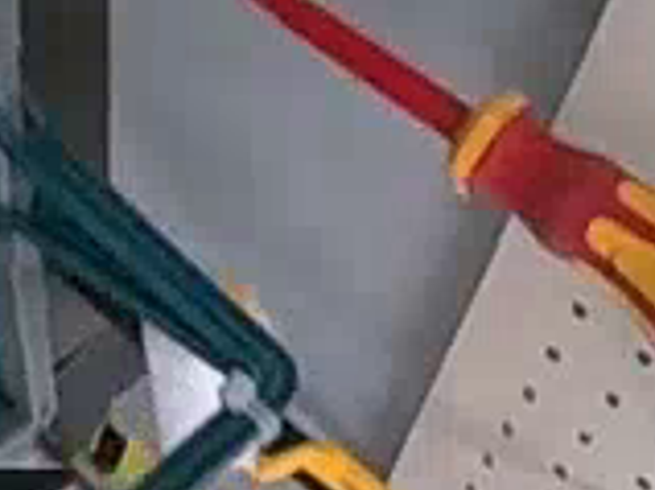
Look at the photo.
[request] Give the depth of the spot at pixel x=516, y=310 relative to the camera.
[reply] around 34.5 centimeters
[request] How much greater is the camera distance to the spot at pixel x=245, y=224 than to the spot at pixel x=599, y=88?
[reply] around 24.1 centimeters
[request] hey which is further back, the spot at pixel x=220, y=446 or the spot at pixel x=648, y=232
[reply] the spot at pixel x=220, y=446
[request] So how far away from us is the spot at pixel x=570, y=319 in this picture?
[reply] around 32.7 centimeters
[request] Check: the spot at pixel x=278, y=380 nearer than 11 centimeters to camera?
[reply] no
